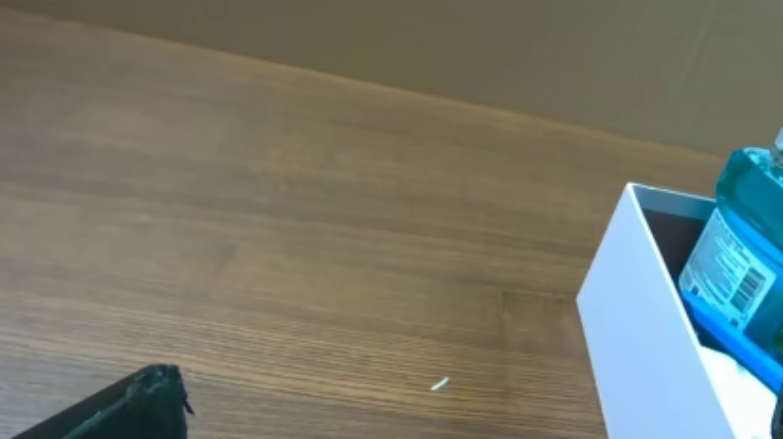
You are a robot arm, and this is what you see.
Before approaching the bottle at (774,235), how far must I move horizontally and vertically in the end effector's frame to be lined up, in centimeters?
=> right: 14.5, down: 8.7
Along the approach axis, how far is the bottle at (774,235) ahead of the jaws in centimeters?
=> 19.0
